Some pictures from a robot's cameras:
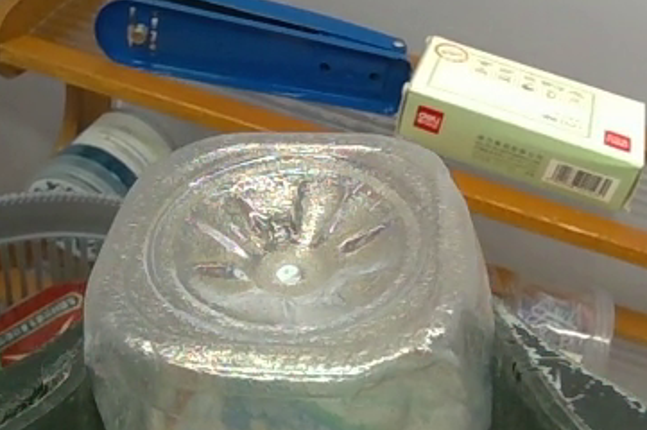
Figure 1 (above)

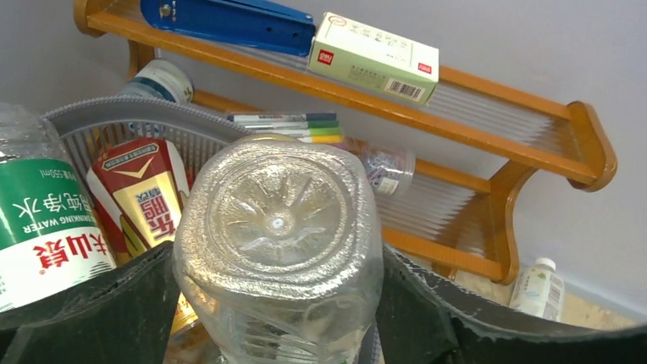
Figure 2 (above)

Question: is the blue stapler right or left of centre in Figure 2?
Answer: left

